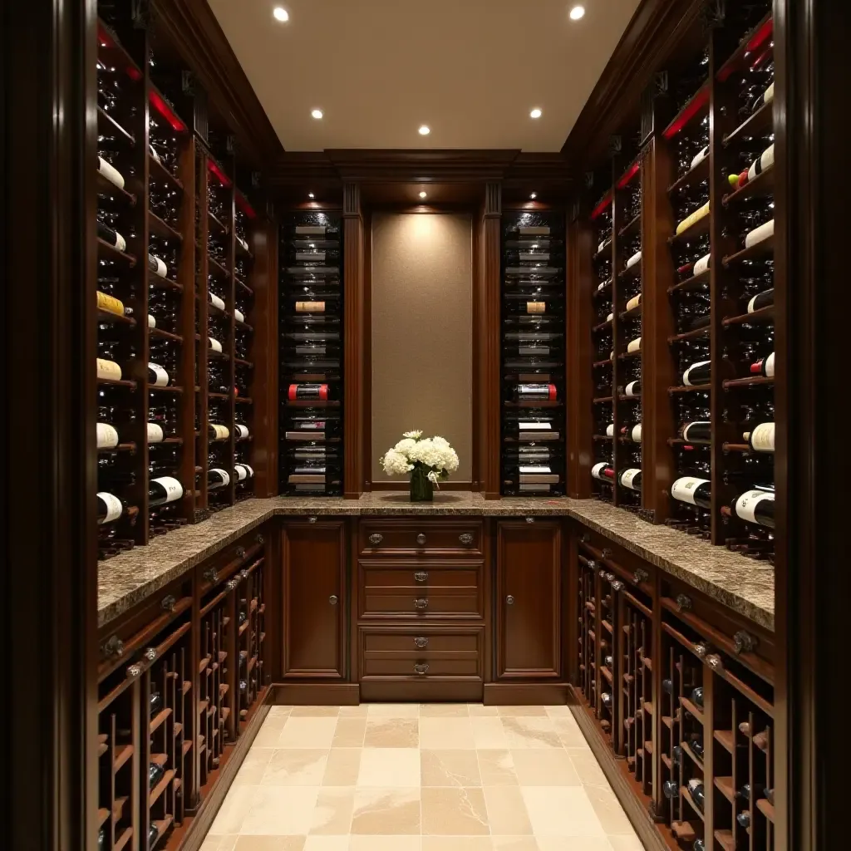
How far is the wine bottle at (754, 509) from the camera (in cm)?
185.3
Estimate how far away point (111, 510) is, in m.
1.917
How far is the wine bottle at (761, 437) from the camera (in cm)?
182.3
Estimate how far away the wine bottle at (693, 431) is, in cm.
234.4
